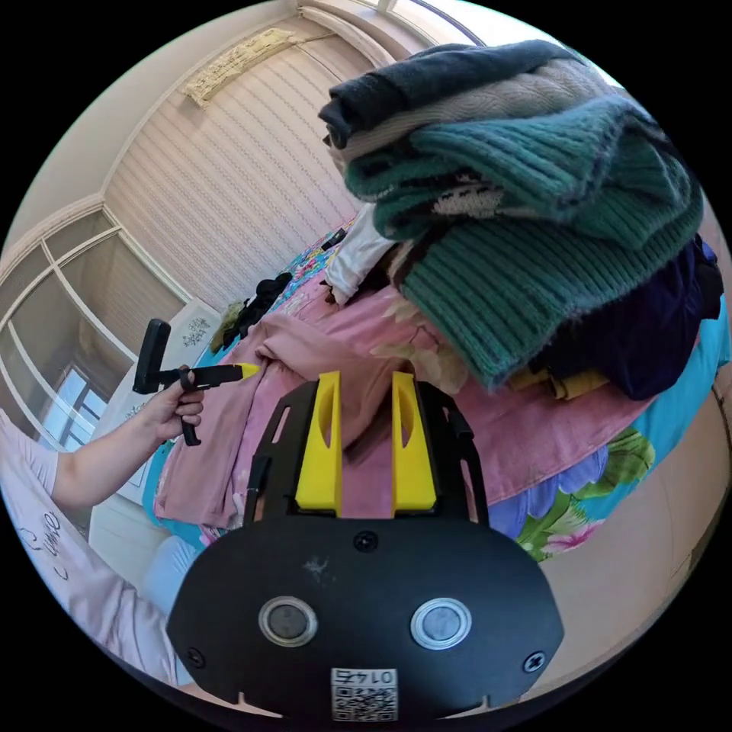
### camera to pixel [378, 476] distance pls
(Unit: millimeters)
roughly 193 mm

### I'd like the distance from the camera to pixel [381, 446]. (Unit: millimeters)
roughly 208 mm

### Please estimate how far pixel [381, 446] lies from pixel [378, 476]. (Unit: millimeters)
roughly 31 mm

